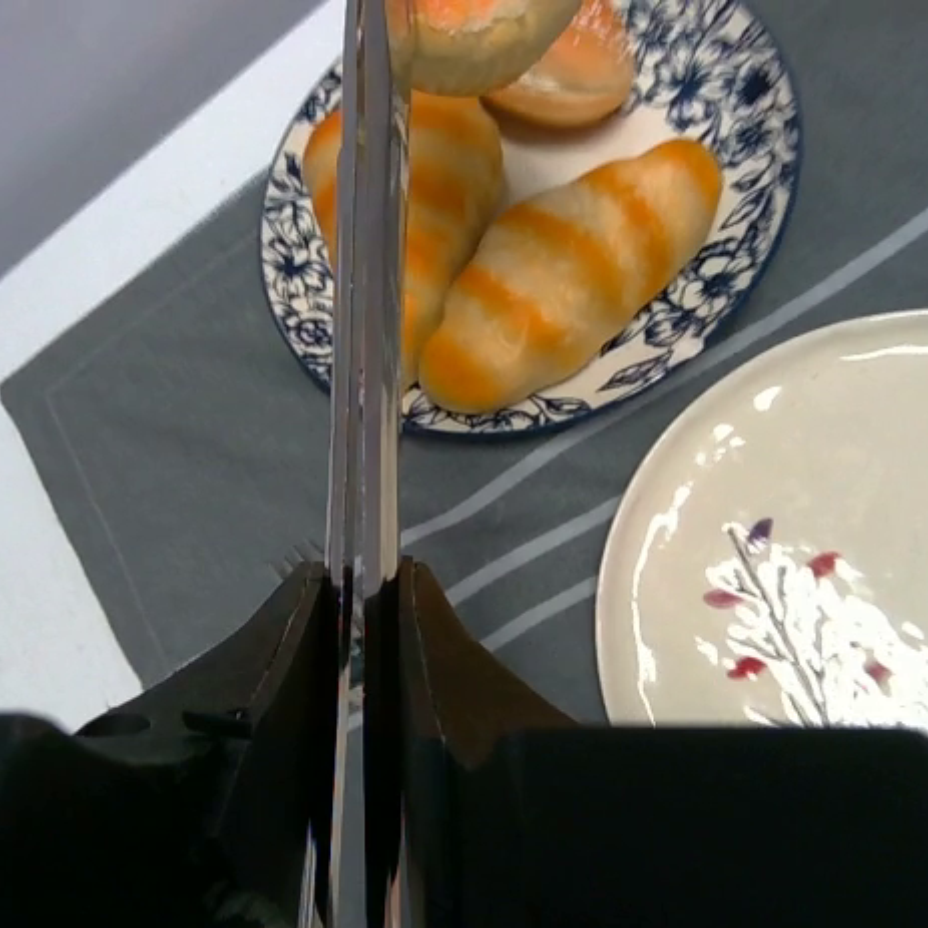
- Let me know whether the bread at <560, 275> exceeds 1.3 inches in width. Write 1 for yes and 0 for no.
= 1
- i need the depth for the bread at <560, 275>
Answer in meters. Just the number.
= 0.268
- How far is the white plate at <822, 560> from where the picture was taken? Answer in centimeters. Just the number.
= 25.0
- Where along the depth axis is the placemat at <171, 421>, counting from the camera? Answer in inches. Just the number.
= 14.2
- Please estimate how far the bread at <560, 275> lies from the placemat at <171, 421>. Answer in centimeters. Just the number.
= 18.9
